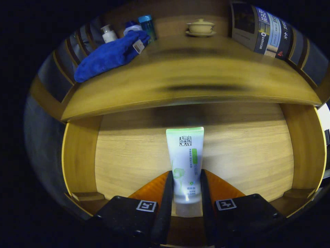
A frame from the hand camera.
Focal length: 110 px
Query: Pick the nearer of the open drawer at (x=239, y=155) and the tube at (x=185, y=162). Answer in JSON.
Result: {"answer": "tube"}
Query: How far away from the viewer does the countertop at (x=187, y=79) sit (metres)? Round it. Answer in JSON.
Result: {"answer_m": 0.12}
Query: If you measured from the camera, would the surface at (x=137, y=124) or the surface at (x=149, y=166) be closer? Answer in JSON.
Result: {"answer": "surface at (x=149, y=166)"}
Query: Who's closer to the camera, the surface at (x=171, y=113) or the surface at (x=135, y=165)? Answer in JSON.
Result: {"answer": "surface at (x=135, y=165)"}
Query: Work out how far the surface at (x=233, y=138) is from the camera's viewpoint. Use metres. Round it. Answer in JSON.
Result: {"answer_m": 0.20}
Query: Distance of the surface at (x=177, y=96) from camera < 0.2 m? Answer in JSON.
Result: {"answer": true}
Query: What's the camera depth reading for the surface at (x=245, y=109) (metres)? Round it. Answer in JSON.
Result: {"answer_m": 0.21}
Query: I want to know how far the open drawer at (x=239, y=155) is from the tube at (x=185, y=162). Use metres. Round it. Answer in JSON.
Result: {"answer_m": 0.14}
